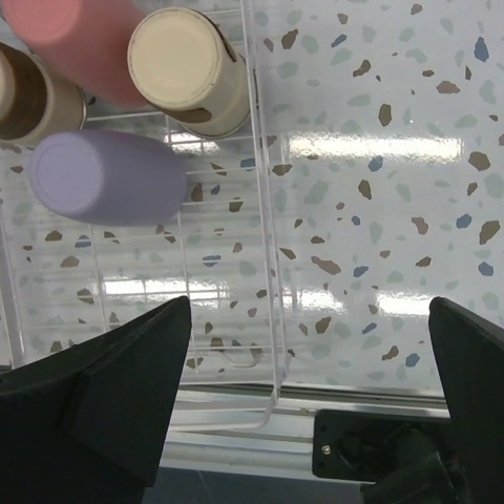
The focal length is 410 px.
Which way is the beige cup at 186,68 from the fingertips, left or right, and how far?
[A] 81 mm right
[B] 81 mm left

B

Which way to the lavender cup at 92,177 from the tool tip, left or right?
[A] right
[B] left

B

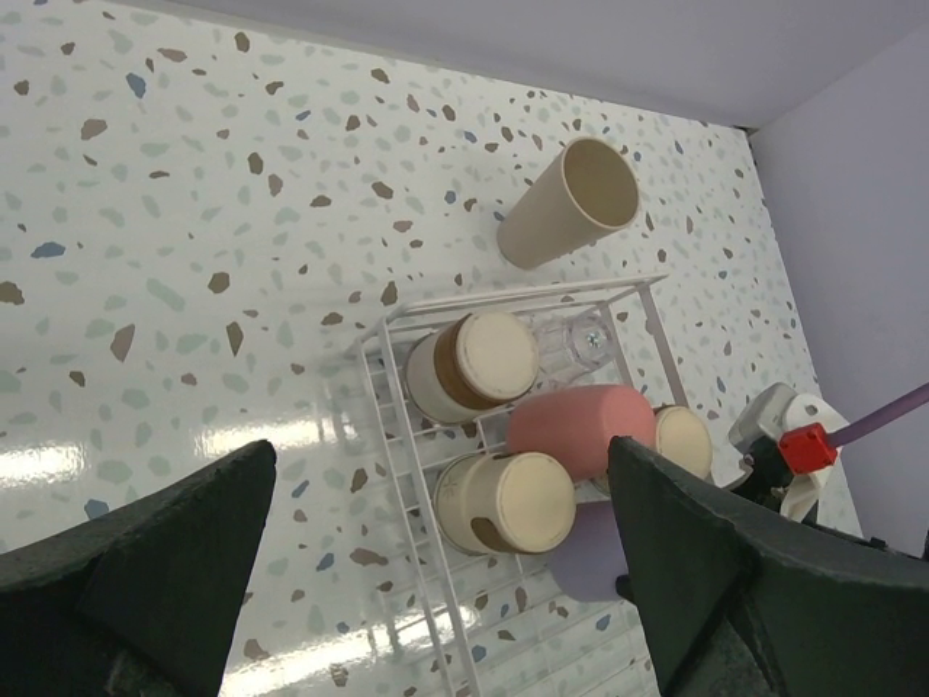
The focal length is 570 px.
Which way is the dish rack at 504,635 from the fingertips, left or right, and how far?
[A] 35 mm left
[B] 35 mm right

B

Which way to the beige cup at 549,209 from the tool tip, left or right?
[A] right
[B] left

A

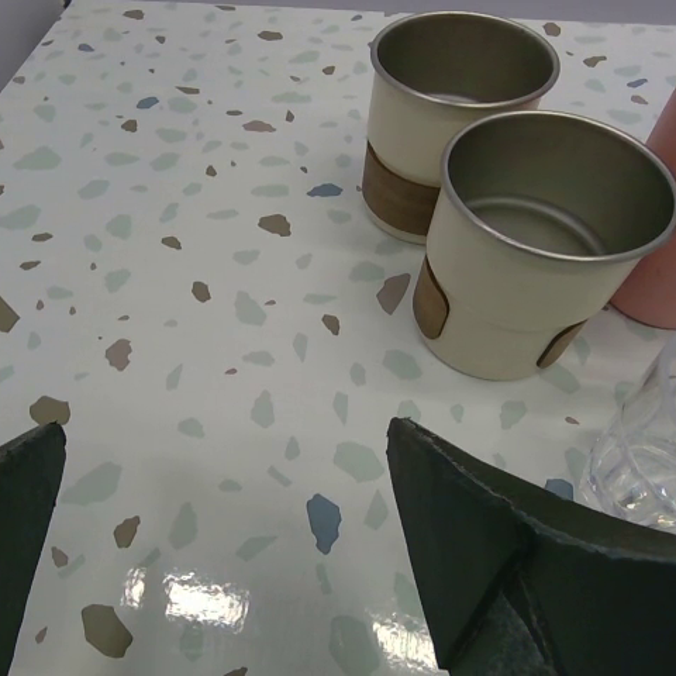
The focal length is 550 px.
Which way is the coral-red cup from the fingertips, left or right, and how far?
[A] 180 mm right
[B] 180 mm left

A

